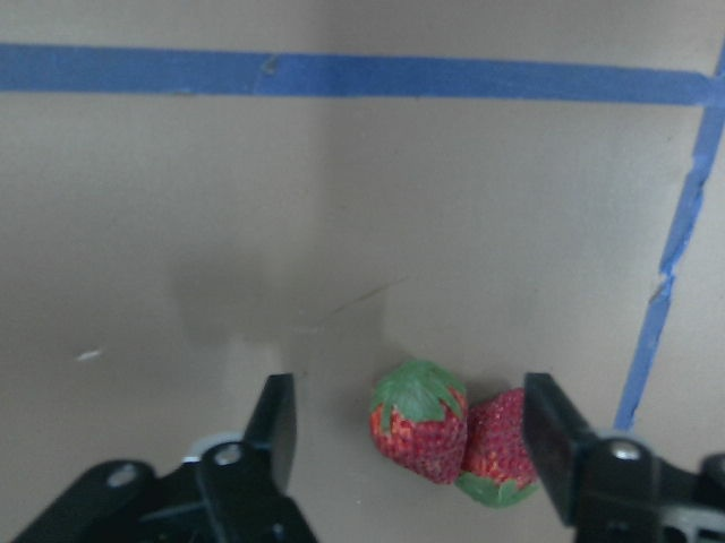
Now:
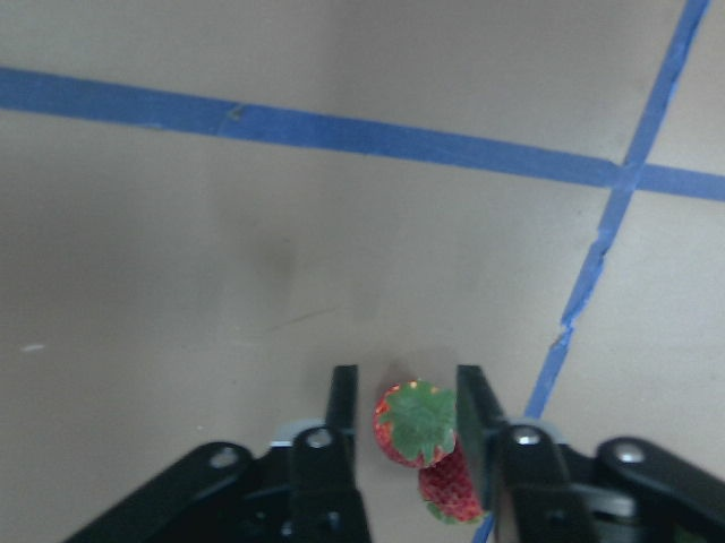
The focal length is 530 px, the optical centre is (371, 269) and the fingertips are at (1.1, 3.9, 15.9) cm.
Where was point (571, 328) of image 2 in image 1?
[672, 276]
